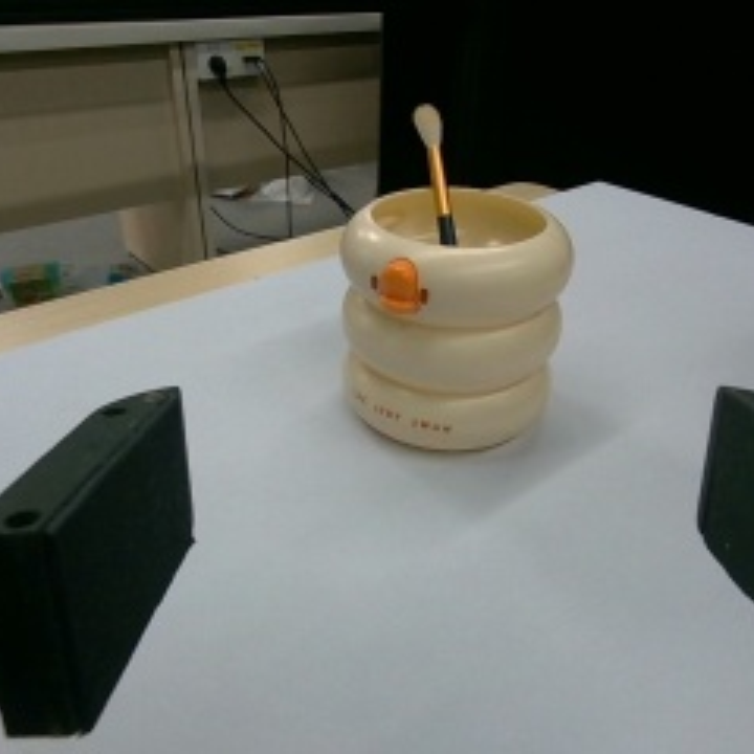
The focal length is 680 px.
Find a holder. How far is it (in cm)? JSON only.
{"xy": [453, 318], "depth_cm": 27.4}
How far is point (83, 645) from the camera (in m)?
0.071
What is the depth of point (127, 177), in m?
1.607
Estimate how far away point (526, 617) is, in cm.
24.3
